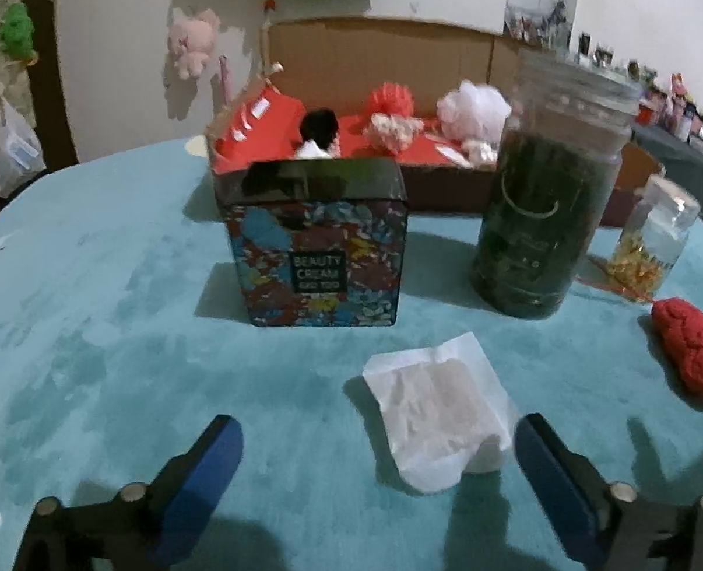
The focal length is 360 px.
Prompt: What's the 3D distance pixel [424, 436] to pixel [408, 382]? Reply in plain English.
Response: The estimated distance from pixel [408, 382] to pixel [424, 436] is 2.1 cm.

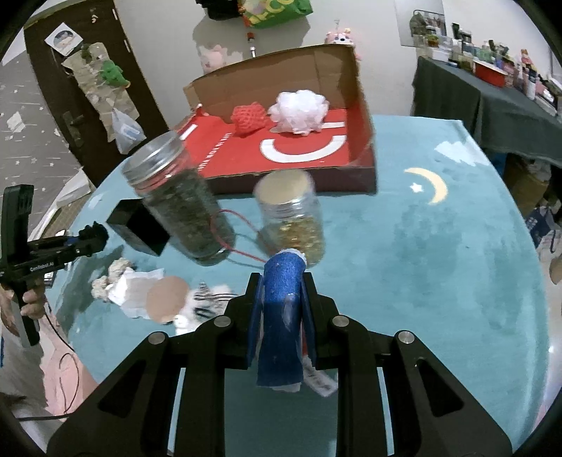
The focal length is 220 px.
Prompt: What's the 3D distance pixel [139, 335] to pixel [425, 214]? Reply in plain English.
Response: The estimated distance from pixel [425, 214] to pixel [139, 335] is 32.3 cm.

